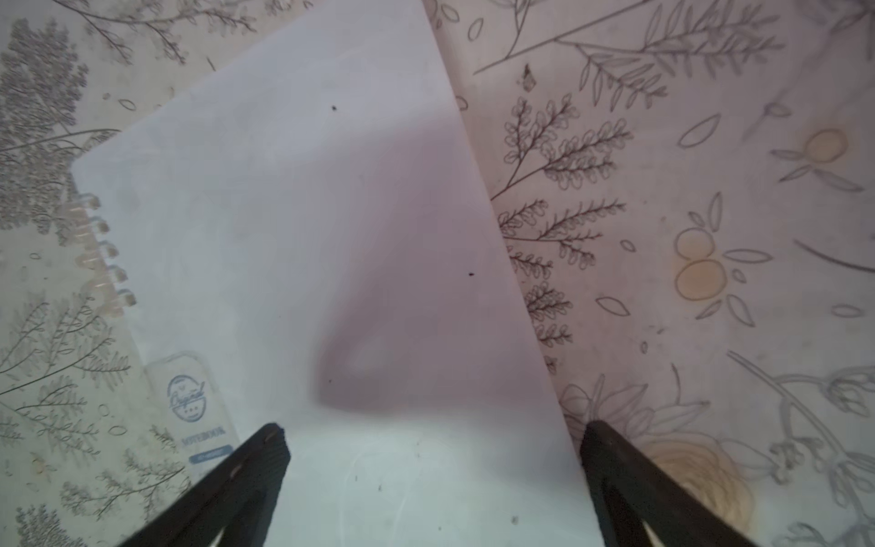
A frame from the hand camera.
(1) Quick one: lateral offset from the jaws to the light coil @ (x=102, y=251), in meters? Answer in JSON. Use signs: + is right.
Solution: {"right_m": -0.145}
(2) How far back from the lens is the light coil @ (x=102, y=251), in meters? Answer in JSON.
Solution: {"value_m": 0.133}
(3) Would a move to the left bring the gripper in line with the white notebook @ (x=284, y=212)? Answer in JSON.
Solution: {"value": true}
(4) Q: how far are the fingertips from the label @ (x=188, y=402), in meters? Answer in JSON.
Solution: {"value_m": 0.112}
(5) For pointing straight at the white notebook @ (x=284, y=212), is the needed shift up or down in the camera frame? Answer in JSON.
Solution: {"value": "up"}
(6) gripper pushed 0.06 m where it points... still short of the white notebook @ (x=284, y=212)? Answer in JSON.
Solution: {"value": false}
